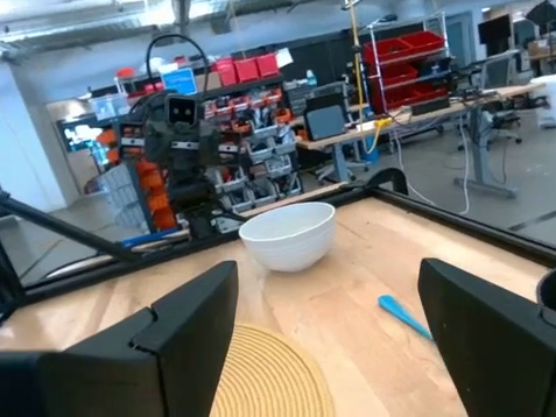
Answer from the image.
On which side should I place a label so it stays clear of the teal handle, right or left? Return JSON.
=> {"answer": "left"}
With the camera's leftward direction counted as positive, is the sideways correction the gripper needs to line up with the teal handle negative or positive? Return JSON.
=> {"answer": "negative"}
